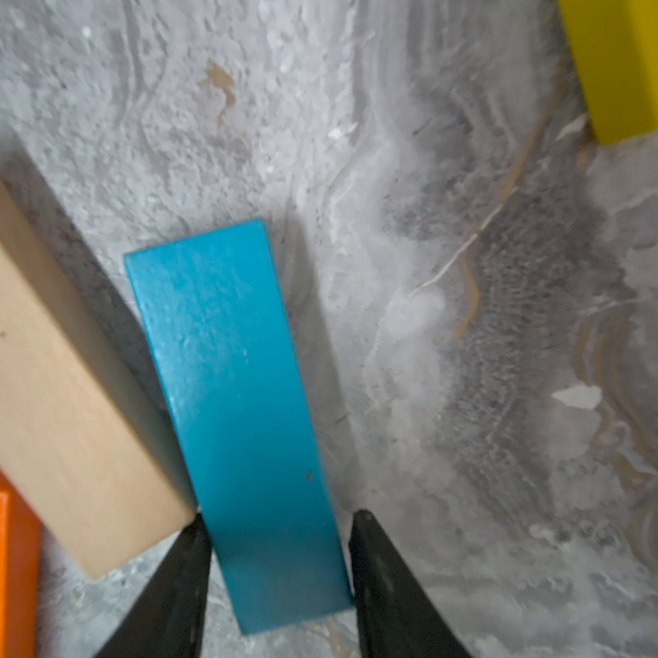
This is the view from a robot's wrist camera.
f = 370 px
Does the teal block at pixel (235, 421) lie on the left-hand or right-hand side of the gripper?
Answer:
I'd say left.
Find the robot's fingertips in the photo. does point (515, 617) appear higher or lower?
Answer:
Point (515, 617) is lower in the photo.
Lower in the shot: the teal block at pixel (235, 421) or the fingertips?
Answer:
The fingertips are lower in the shot.
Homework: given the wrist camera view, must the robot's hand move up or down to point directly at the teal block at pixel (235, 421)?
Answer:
Camera frame says up.
